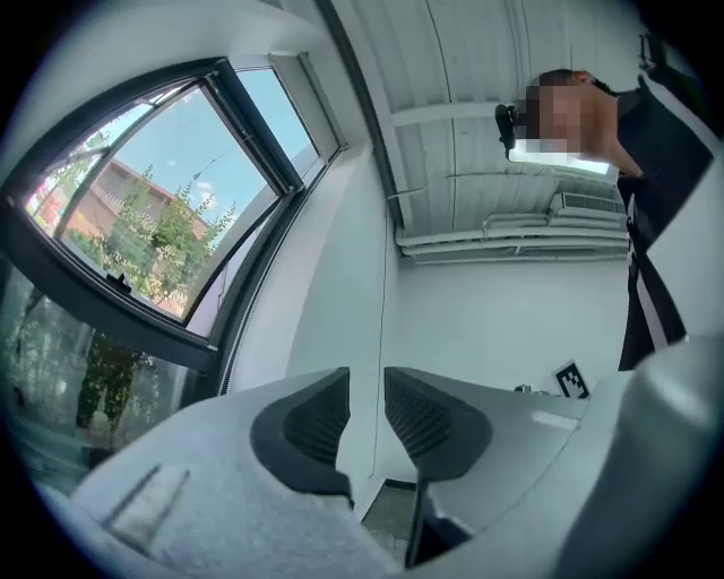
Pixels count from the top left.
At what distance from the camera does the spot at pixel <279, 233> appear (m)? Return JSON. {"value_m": 0.626}
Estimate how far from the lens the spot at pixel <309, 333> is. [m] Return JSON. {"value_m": 0.445}
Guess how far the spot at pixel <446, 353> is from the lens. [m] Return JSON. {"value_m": 1.562}
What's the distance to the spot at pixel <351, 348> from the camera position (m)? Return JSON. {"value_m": 0.673}
